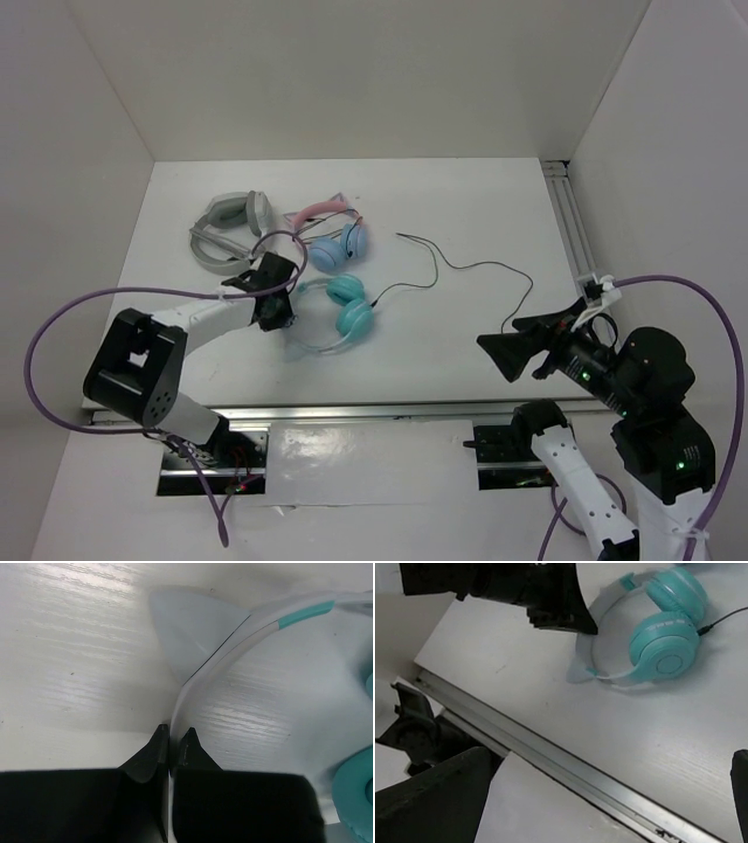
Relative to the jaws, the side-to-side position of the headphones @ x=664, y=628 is 5.0 centimetres to the right.
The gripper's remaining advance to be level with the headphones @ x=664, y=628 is 30.5 centimetres.
